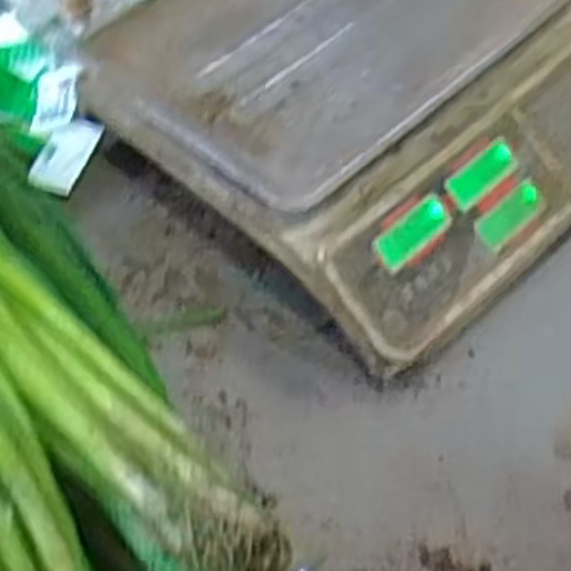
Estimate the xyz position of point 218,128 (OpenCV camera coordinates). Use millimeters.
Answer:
(-45, -105, 651)

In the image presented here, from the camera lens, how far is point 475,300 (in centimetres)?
67.2

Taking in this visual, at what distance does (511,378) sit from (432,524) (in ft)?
0.412

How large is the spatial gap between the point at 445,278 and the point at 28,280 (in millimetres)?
275

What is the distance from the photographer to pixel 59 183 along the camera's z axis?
2.434ft

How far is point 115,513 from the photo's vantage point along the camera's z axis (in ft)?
1.633

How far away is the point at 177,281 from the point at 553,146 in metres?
0.285

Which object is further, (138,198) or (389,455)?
(138,198)

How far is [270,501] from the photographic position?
0.609 meters

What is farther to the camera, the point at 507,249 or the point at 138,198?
the point at 138,198

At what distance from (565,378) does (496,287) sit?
76 mm

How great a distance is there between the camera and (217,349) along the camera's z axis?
68.1 centimetres

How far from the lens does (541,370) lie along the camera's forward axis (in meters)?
0.681

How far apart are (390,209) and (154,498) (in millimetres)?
265

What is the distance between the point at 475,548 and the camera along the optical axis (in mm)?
596

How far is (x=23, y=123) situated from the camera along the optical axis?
0.773 meters

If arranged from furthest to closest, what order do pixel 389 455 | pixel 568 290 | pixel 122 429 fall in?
pixel 568 290 → pixel 389 455 → pixel 122 429

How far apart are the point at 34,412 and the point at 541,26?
459 mm

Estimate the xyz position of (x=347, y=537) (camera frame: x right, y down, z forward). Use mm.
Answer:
(37, 153, 598)

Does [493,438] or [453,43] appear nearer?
[493,438]

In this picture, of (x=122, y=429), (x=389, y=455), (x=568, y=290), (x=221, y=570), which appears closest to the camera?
(x=221, y=570)

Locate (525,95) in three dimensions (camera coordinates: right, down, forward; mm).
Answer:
(171, -136, 719)

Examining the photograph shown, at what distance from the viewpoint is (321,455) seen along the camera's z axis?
63.3 cm
